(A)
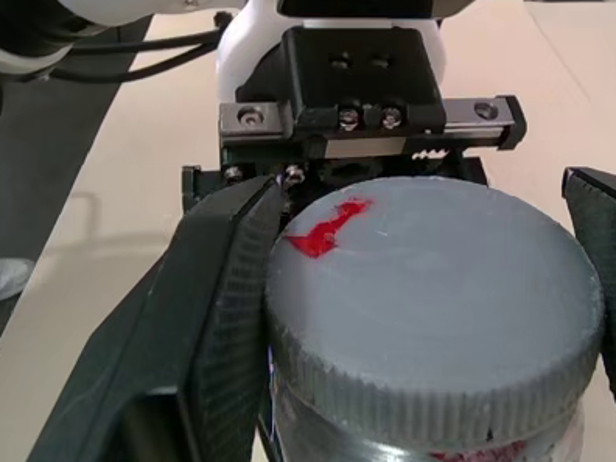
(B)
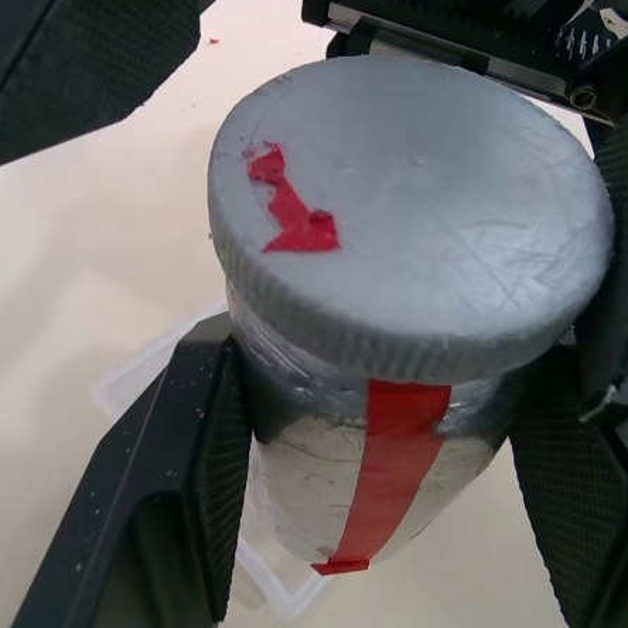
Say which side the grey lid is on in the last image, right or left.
Right.

